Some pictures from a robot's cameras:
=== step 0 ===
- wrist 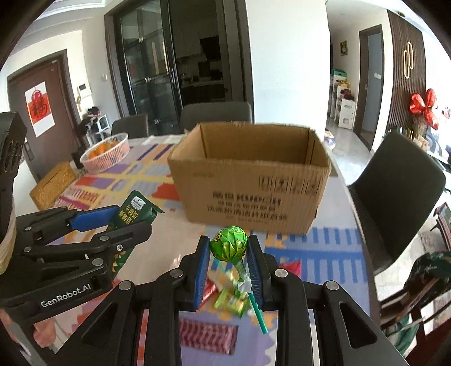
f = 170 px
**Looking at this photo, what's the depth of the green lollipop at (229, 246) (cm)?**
10.2

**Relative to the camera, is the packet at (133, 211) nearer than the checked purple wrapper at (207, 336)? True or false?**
true

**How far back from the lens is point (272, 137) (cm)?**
32.2

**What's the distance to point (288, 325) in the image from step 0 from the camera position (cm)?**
4.5

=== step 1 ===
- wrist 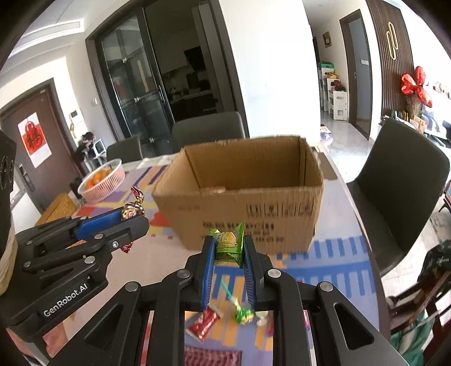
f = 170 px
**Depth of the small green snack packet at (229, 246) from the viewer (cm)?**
10.0

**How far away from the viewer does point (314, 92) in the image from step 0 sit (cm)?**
103.5

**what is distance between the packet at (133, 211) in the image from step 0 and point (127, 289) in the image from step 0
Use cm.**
8.9

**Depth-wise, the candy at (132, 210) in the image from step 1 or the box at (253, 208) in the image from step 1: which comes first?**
candy

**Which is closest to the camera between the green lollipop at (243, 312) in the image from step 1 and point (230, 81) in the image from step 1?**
green lollipop at (243, 312) in the image from step 1

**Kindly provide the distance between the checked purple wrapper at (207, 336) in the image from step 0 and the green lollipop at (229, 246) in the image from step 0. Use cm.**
17.4

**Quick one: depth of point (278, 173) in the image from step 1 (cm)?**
33.4

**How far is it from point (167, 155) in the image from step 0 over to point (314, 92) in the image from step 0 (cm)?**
116.4

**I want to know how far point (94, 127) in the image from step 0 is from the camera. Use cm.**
159.5

